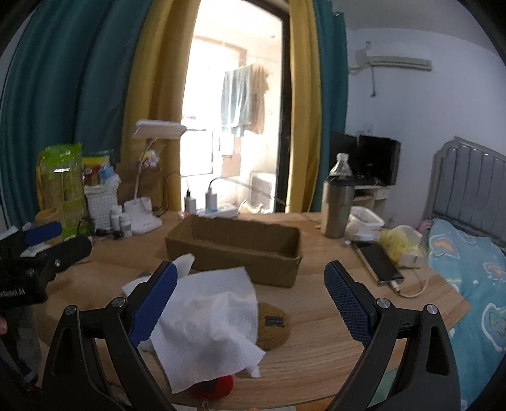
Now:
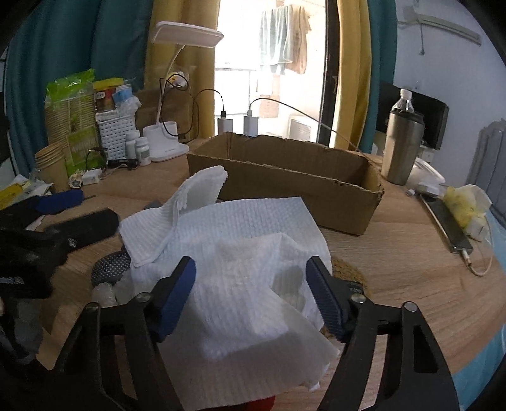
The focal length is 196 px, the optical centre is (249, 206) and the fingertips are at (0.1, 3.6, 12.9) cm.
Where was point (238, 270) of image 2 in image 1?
[204, 312]
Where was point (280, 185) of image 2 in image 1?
[230, 259]
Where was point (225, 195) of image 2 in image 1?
[193, 267]
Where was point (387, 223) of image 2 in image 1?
[318, 274]
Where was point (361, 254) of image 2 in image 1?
[290, 299]
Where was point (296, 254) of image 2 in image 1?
[237, 303]
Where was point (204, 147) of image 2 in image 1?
[175, 229]
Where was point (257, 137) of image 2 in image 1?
[215, 218]
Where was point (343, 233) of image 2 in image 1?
[278, 286]
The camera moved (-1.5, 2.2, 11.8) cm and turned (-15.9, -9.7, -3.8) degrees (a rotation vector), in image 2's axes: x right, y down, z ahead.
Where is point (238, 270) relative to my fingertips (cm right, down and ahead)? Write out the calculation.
Same point in image 1: (204, 312)
Lens distortion: too large to triangulate
Depth by eye: about 12.1 cm
Right of the camera: about -0.8 cm
Down from the camera: about 4.1 cm
Offset = (right, down, depth) - fingertips = (-0.8, 4.1, 12.1) - (0.1, 3.6, 12.9) = (-0.9, 0.5, -0.8) cm
Between the fingers? yes
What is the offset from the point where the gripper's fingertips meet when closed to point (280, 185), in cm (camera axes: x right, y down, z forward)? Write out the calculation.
Same point in image 1: (230, 259)
Lens distortion: too large to triangulate
Depth by eye: about 22.1 cm
Right of the camera = (x - centre x) * depth / focal length = (280 - 249) * 22.1 / 196 = 3.5 cm
Down from the camera = (y - centre y) * depth / focal length = (185 - 206) * 22.1 / 196 = -2.4 cm
Offset = (right, down, depth) - fingertips = (3.5, -2.4, 22.1) - (0.1, 3.6, 12.9) = (3.4, -6.0, 9.2) cm
Between the fingers? no
